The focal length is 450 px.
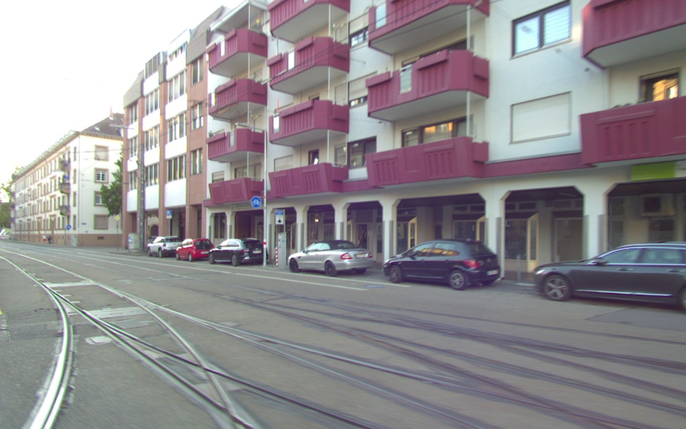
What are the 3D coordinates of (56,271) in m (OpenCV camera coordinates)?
(-12.35, 2.41, 19.60)

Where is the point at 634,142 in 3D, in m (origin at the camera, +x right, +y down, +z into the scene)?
(7.17, -1.72, 11.05)

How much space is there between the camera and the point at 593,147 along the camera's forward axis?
1177cm

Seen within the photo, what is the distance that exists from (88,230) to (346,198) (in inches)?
2147

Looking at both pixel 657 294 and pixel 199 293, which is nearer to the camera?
pixel 657 294

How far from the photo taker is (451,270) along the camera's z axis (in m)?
13.8

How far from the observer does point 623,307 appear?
1009cm

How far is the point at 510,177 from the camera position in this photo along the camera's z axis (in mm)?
14887

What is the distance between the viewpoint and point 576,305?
33.7 feet

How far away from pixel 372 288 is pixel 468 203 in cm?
903

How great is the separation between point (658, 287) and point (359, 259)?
10066 millimetres

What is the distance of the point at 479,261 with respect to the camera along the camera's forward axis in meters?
13.4

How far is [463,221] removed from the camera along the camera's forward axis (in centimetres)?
2060

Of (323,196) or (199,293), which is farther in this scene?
(323,196)

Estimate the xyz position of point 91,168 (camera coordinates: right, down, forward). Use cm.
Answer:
(-3482, -620, 6314)

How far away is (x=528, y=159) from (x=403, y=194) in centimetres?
560

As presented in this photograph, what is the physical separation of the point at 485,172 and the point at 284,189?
35.8 ft

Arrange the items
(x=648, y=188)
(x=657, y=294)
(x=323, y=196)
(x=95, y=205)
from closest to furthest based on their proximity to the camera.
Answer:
(x=657, y=294), (x=648, y=188), (x=323, y=196), (x=95, y=205)

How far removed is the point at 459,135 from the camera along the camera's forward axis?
14738 mm

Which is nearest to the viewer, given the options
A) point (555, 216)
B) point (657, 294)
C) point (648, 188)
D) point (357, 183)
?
point (657, 294)

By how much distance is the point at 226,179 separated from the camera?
3041cm

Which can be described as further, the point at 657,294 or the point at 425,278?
the point at 425,278

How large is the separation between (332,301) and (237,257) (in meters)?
14.2
